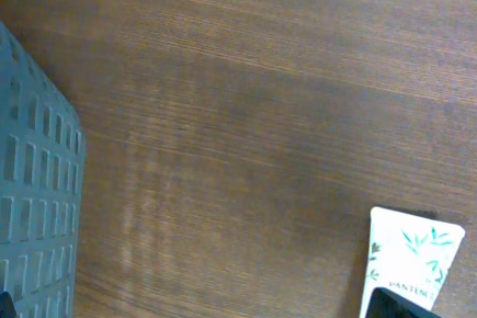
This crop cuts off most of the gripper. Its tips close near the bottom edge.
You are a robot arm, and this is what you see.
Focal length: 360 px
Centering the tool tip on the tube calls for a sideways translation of 20.5 centimetres right.
